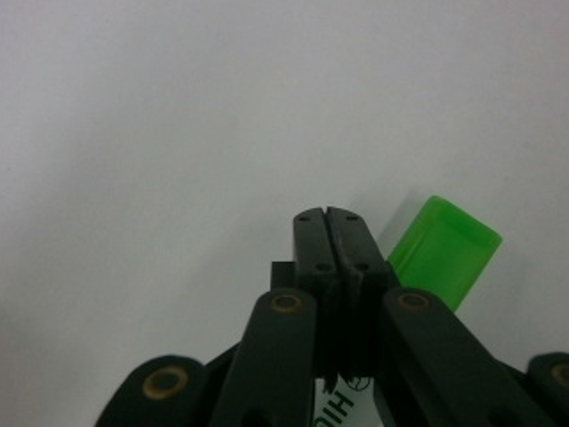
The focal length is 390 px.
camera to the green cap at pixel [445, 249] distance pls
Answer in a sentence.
It's about 109 mm away.

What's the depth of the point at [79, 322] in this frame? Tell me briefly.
136 mm from the camera.

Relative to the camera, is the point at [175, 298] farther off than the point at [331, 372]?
Yep

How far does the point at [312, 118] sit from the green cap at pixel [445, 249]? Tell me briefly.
62 mm or so.

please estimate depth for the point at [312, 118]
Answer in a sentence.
Its depth is about 135 mm.

